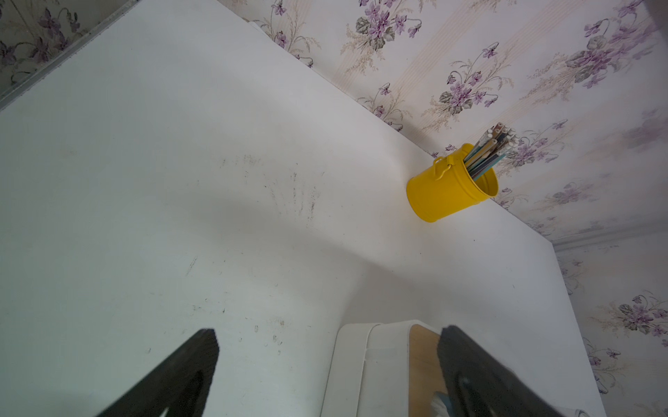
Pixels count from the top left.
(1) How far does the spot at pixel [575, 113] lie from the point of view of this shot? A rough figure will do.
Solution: 47 centimetres
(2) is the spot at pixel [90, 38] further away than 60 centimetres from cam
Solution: nope
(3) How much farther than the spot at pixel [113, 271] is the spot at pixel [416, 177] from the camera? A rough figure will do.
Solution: 25 centimetres
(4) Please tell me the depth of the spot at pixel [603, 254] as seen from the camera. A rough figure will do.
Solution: 71 centimetres
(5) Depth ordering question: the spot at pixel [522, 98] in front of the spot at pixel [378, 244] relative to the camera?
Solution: nope
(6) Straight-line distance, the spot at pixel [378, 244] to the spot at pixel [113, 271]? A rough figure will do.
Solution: 31 centimetres
